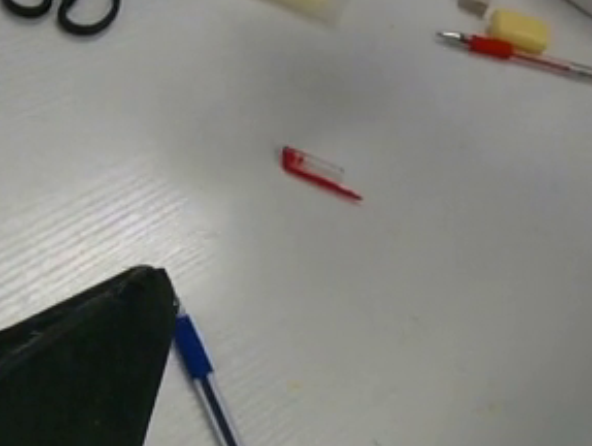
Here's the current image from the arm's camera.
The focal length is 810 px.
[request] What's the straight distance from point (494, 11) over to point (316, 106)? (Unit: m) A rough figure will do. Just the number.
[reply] 0.17
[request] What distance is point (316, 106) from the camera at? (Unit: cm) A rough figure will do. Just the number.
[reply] 47
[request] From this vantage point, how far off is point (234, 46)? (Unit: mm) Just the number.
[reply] 468
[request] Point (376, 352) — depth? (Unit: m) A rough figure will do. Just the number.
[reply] 0.41
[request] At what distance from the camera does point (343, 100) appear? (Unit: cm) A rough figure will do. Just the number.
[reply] 47
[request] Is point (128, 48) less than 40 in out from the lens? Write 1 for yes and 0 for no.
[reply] 1
